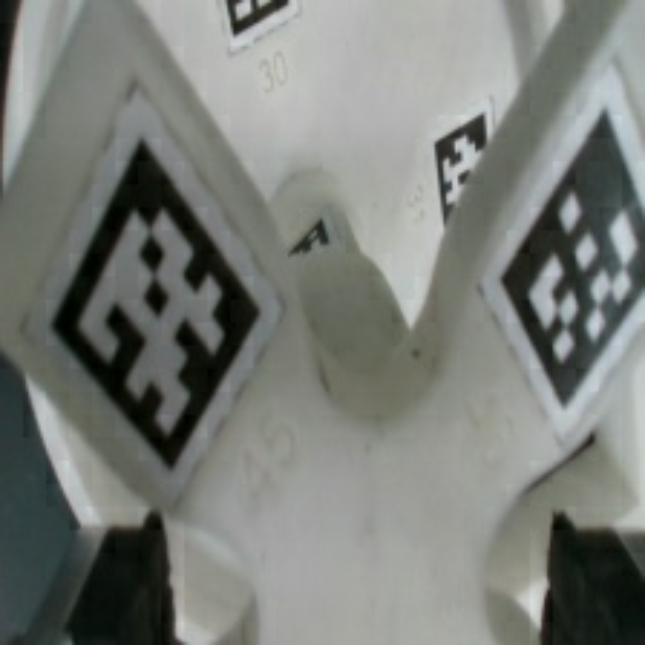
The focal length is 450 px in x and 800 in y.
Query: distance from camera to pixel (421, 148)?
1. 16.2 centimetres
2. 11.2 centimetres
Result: 1.
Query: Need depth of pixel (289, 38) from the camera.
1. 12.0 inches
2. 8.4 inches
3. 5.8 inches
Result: 3.
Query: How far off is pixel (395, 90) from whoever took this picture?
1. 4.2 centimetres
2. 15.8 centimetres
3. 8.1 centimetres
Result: 2.
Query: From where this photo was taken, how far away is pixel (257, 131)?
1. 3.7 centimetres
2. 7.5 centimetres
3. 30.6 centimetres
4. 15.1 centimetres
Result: 4.
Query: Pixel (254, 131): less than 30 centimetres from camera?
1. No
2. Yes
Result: 2.
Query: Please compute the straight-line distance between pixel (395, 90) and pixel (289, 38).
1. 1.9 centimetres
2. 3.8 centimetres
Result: 2.
